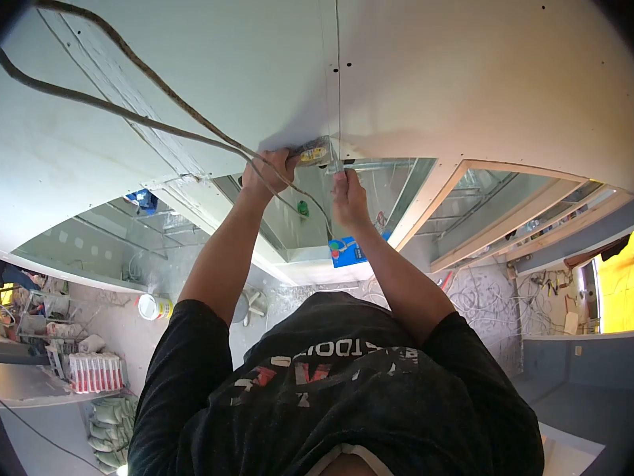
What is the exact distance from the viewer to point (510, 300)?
244.7 centimetres

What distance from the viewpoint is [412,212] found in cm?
87.4

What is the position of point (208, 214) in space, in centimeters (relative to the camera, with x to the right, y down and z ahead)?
(-35.0, -8.1, 73.3)

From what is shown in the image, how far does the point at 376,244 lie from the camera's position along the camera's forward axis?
44.2 cm

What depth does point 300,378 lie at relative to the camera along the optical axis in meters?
0.227

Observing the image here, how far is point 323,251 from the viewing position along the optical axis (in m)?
1.584

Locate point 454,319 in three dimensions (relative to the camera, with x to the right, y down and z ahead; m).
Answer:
(0.218, 0.125, 0.325)

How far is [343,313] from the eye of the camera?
1.105ft

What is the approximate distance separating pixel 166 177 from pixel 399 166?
963mm

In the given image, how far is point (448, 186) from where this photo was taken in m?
0.652

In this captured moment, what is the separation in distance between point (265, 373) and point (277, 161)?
361mm

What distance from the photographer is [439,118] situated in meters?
0.396

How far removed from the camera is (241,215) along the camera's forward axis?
39.1 cm

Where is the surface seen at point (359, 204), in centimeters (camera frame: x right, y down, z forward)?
(8.1, -6.4, 45.4)
